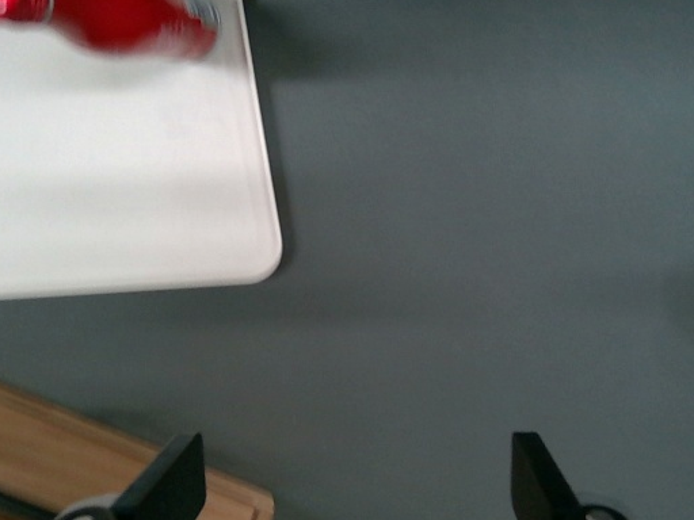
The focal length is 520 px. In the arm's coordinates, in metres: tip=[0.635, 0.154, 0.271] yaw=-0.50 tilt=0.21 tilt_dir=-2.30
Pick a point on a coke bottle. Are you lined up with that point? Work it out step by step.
Coke bottle: at (94, 3)
Where the gripper would land: (389, 214)
Error right in the picture ≈ -0.126 m
Error up in the picture ≈ 0.139 m
Picture right, in the arm's axes = (cos(yaw), sin(yaw)) = (cos(-0.50), sin(-0.50)) = (0.878, -0.479)
Picture up, in the arm's axes = (-sin(yaw), cos(yaw)) = (0.479, 0.878)
Move = error right × picture right + error up × picture up = -0.126 × (0.878, -0.479) + 0.139 × (0.479, 0.878) = (-0.044, 0.182) m
Target = tip + move = (0.635, 0.154) + (-0.044, 0.182) = (0.591, 0.336) m
Distance to move = √((-0.044)² + 0.182²) = 0.187 m
Lined up (within 0.02 m)? 0.187 ≥ 0.02, so no
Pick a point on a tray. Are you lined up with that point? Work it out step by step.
Tray: at (107, 168)
Where the gripper would land: (389, 214)
Error right in the picture ≈ -0.227 m
Error up in the picture ≈ 0.041 m
Picture right, in the arm's axes = (cos(yaw), sin(yaw)) = (cos(-0.50), sin(-0.50)) = (0.878, -0.479)
Picture up, in the arm's axes = (-sin(yaw), cos(yaw)) = (0.479, 0.878)
Move = error right × picture right + error up × picture up = -0.227 × (0.878, -0.479) + 0.041 × (0.479, 0.878) = (-0.180, 0.145) m
Target = tip + move = (0.635, 0.154) + (-0.180, 0.145) = (0.455, 0.299) m
Distance to move = √((-0.180)² + 0.145²) = 0.231 m
Lined up (within 0.02 m)? 0.231 ≥ 0.02, so no
